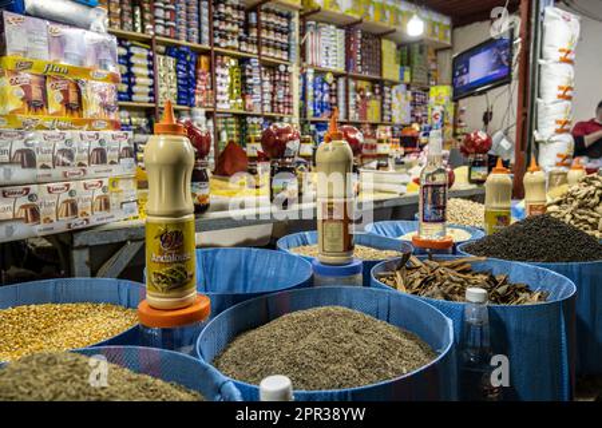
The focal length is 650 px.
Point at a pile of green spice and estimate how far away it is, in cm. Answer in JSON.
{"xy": [325, 349], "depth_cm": 84.2}
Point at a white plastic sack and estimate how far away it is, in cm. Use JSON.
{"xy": [559, 35], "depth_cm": 271.4}
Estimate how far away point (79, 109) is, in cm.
137.7
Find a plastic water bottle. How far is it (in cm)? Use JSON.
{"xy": [476, 351], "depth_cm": 93.5}
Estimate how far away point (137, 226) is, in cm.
147.7
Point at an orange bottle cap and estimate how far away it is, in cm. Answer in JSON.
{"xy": [174, 314], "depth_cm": 84.3}
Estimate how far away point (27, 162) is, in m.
1.26
